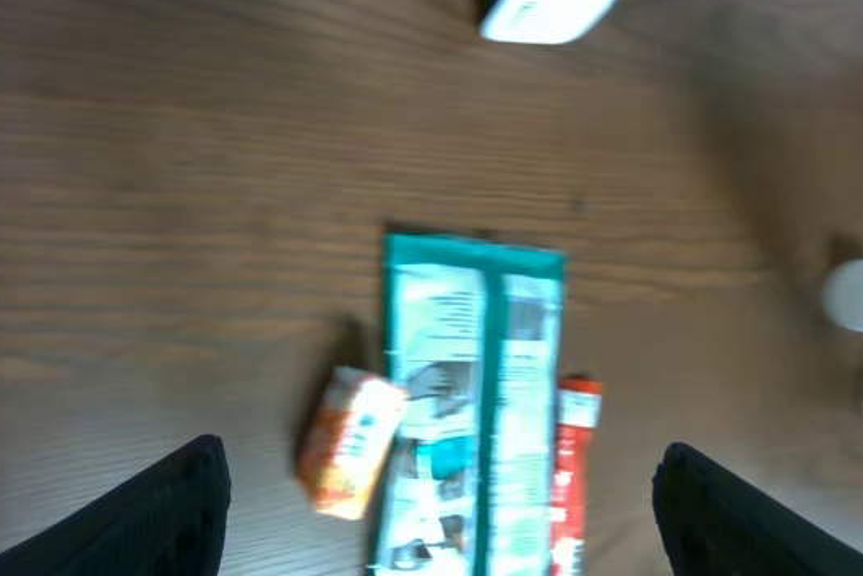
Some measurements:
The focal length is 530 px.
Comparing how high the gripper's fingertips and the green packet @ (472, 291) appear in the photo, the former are lower.
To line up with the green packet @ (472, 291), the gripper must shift right.
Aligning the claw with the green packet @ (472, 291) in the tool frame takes 0.6 in to the right and 3.3 in down.
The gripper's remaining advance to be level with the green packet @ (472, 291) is 9.4 in.
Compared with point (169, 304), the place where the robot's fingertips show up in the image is lower.
